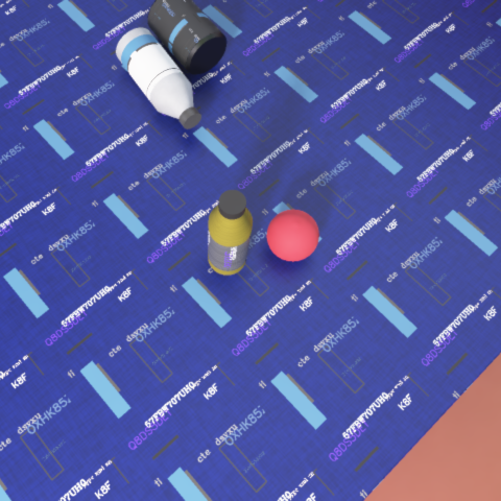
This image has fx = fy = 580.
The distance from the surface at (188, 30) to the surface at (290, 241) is 34.8 centimeters.
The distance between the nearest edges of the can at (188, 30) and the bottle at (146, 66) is 0.8 centimeters.
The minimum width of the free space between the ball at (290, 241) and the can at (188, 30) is 26.7 centimeters.
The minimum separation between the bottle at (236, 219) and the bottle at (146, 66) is 16.9 centimeters.
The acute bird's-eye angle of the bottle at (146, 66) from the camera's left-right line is 55°.
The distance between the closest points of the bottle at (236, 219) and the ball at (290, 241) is 2.6 centimeters.
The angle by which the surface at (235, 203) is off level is 0°.
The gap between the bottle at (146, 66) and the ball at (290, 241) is 18.6 centimeters.
